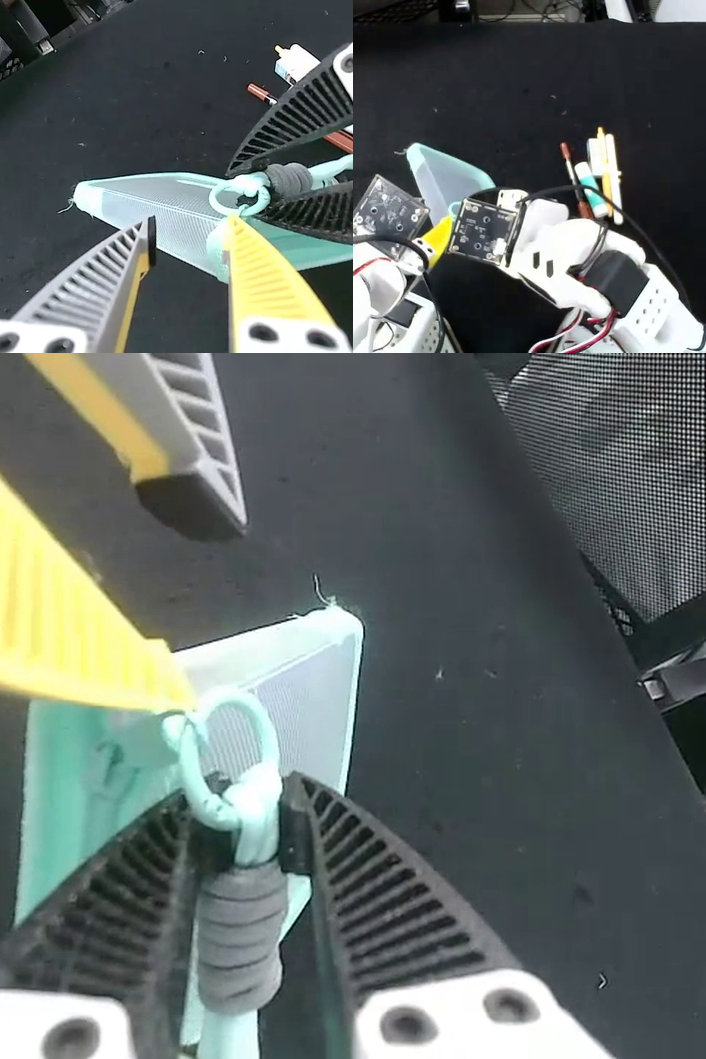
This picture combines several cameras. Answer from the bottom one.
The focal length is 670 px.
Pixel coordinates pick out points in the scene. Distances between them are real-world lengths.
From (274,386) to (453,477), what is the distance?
14.2 centimetres

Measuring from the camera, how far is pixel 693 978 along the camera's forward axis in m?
0.404

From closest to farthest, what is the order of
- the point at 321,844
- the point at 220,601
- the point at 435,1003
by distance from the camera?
the point at 435,1003
the point at 321,844
the point at 220,601

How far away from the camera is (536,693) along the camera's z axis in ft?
1.436

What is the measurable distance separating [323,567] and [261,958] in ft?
1.006

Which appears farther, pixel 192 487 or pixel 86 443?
pixel 86 443

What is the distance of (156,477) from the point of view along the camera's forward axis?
9.9cm

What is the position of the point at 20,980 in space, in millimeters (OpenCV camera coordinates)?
(-37, 30, 72)

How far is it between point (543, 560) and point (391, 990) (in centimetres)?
46.4

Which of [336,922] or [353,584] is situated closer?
[336,922]

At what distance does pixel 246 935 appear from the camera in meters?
0.113

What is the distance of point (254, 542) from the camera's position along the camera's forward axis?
380 millimetres

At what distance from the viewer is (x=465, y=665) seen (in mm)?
418

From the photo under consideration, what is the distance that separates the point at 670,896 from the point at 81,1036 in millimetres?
424

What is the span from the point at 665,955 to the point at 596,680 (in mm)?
176

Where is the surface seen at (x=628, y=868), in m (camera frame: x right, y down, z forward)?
(0.164, 0.097, 0.415)

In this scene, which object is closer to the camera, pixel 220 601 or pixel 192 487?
pixel 192 487

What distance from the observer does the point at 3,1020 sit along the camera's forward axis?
0.064m

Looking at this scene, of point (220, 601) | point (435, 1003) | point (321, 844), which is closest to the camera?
point (435, 1003)

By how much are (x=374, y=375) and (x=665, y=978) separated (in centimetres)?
44.1

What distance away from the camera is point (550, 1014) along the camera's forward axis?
0.072 m

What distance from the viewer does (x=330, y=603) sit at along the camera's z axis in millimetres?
387

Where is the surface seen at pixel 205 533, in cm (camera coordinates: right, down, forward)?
(-2.5, -2.9, 11.0)
